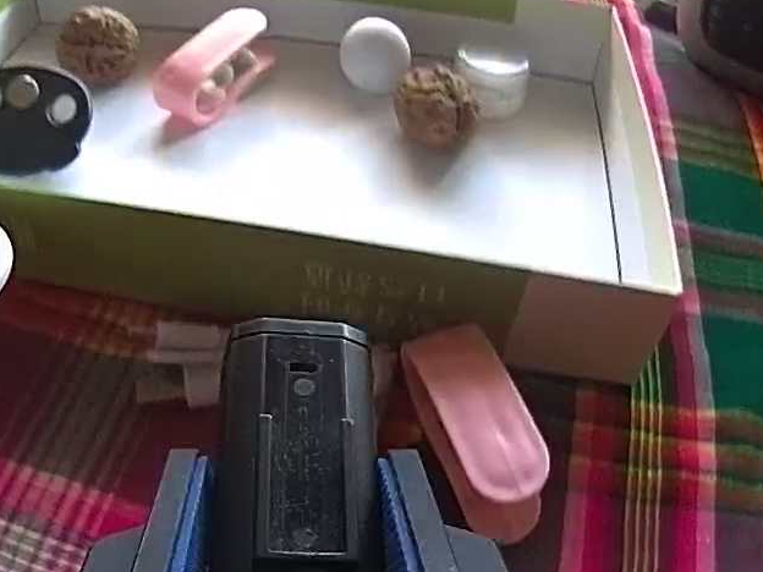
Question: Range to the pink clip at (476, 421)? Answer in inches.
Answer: Approximately 5.9 in.

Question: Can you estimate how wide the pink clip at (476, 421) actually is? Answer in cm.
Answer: Approximately 2.1 cm.

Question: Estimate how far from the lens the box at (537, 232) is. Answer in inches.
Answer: Approximately 8.5 in.

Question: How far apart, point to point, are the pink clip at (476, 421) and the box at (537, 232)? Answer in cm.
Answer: Approximately 8.7 cm.

